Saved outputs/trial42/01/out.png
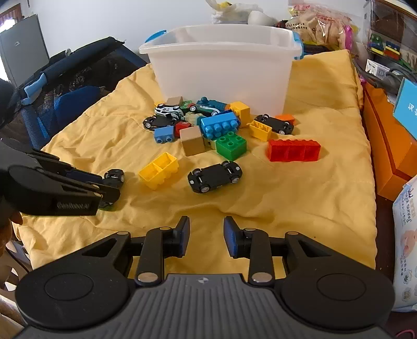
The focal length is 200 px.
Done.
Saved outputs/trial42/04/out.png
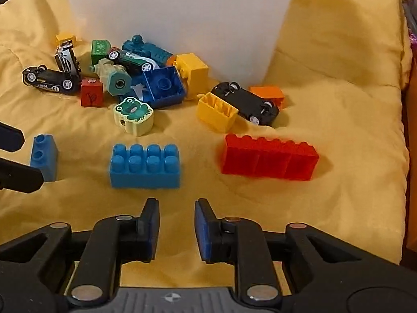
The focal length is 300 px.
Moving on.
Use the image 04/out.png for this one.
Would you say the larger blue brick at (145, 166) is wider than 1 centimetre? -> Yes
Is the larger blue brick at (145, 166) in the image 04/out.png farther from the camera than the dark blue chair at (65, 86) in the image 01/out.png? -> No
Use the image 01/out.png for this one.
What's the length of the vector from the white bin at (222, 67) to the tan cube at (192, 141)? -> Approx. 13.1 centimetres
